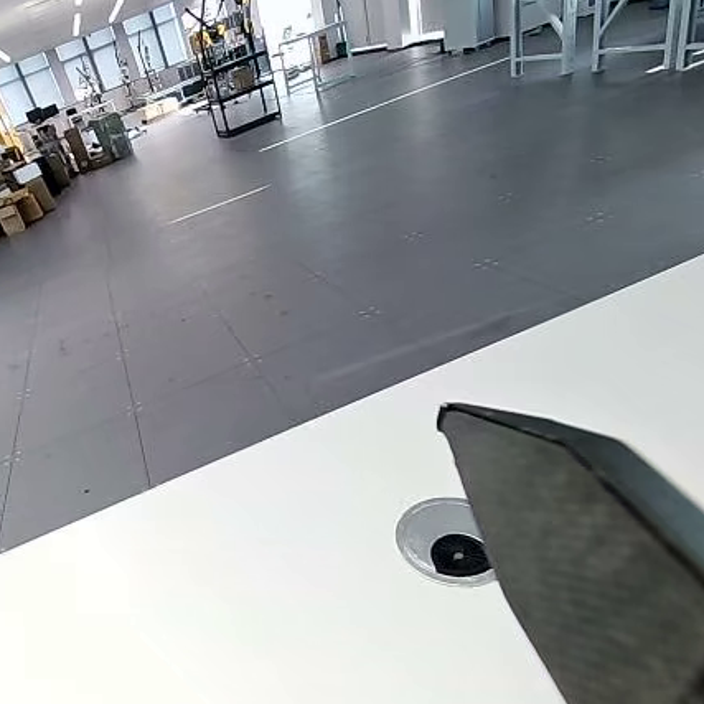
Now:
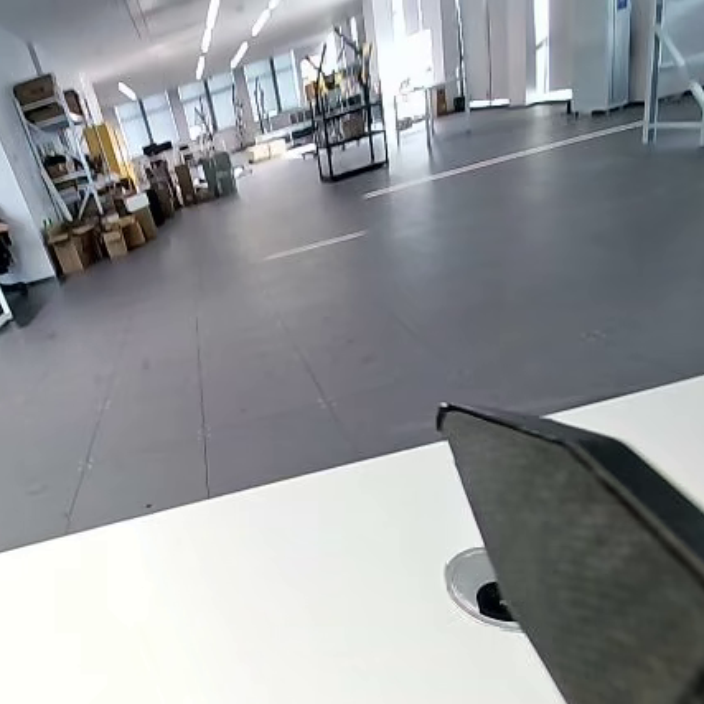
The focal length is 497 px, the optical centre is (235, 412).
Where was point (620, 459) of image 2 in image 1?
on the gripper
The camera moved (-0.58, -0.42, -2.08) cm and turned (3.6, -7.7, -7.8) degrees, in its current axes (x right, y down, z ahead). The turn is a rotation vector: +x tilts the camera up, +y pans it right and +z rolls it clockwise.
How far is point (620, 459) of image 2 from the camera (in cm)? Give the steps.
In image 1: it moves with the camera, so can't triangulate
Estimated depth ≈ 5.9 cm
